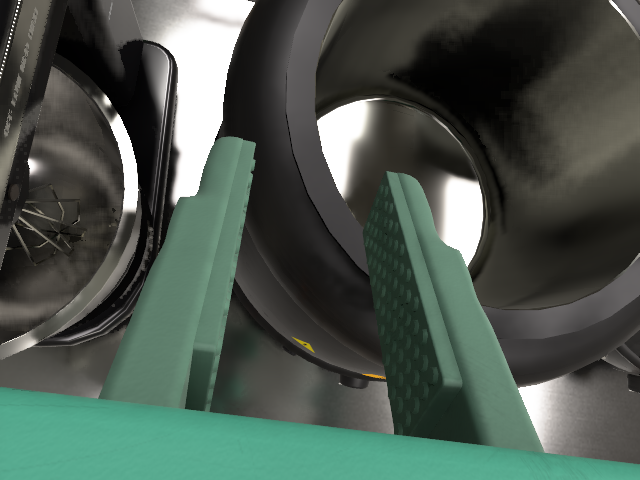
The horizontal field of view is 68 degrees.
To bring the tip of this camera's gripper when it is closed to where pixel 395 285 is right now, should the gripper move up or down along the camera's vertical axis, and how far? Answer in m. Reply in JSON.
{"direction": "down", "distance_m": 0.031}

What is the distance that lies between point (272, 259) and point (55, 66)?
8.16 inches

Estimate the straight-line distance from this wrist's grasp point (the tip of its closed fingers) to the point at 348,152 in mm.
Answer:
344

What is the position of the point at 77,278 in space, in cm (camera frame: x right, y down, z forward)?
(-22.5, 3.6, 44.3)

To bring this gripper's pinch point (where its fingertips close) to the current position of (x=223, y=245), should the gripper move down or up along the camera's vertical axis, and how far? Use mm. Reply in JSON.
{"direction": "down", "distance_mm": 22}

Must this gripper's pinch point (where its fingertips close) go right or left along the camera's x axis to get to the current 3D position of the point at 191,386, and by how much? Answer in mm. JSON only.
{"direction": "left", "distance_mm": 18}

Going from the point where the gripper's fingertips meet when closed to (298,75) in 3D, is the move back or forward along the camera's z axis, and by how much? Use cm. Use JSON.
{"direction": "forward", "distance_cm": 10.7}

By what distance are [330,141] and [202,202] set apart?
15.54 inches

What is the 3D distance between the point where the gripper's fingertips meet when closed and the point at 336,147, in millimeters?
342

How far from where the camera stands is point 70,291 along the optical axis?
0.437 m

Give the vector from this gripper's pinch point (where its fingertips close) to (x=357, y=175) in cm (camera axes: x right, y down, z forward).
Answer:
(4.0, -4.3, 33.4)

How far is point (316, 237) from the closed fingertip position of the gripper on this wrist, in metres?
0.103

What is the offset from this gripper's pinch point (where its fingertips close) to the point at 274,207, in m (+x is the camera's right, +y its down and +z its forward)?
(-0.021, 0.005, 0.104)

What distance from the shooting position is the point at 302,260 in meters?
0.248

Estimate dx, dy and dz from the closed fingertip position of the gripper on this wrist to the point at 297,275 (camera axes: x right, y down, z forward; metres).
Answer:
(-0.009, 0.040, 0.105)

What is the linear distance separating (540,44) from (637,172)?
4.71 inches

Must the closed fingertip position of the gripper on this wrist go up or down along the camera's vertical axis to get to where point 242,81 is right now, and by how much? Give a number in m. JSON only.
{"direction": "up", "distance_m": 0.065}

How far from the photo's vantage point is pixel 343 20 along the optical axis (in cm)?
30.6

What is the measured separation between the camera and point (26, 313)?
1.365ft

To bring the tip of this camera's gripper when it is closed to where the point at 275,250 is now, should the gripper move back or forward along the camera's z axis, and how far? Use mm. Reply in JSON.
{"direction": "forward", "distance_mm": 107}
